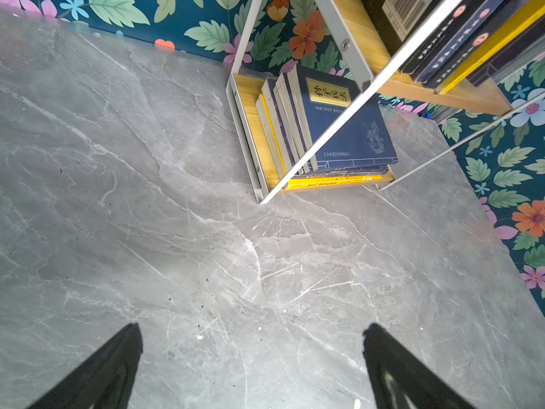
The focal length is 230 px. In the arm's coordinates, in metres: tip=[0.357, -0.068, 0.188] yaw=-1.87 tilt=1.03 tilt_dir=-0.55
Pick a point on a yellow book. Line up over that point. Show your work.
Yellow book: pixel (511, 29)
Spot straight below the gripper: (186, 344)
Error right in the picture ~ 0.156 m
Error up in the picture ~ 0.174 m
Picture right, in the arm's axes = (cos(yaw), sin(yaw)) = (cos(-1.87), sin(-1.87)) = (-0.295, -0.956)
Picture up, in the arm's axes = (-sin(yaw), cos(yaw)) = (0.956, -0.295)
Move = error right * picture right + error up * picture up = 0.156 * (-0.295, -0.956) + 0.174 * (0.956, -0.295) = (0.120, -0.200) m
Target = tip + move = (0.357, -0.068) + (0.120, -0.200) = (0.477, -0.268) m
Distance to move = sqrt(0.120**2 + (-0.200)**2) = 0.233 m
Lined up already (within 0.02 m)? 0.233 >= 0.02, so no
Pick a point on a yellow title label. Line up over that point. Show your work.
Yellow title label: pixel (329, 94)
Spot straight below the gripper: (186, 344)
Error right in the picture ~ 0.139 m
Error up in the picture ~ 0.283 m
Picture right, in the arm's axes = (cos(yaw), sin(yaw)) = (cos(-1.87), sin(-1.87)) = (-0.295, -0.956)
Picture up, in the arm's axes = (-sin(yaw), cos(yaw)) = (0.956, -0.295)
Move = error right * picture right + error up * picture up = 0.139 * (-0.295, -0.956) + 0.283 * (0.956, -0.295) = (0.230, -0.216) m
Target = tip + move = (0.357, -0.068) + (0.230, -0.216) = (0.587, -0.284) m
Distance to move = sqrt(0.230**2 + (-0.216)**2) = 0.316 m
Lined up already (within 0.02 m)? 0.316 >= 0.02, so no
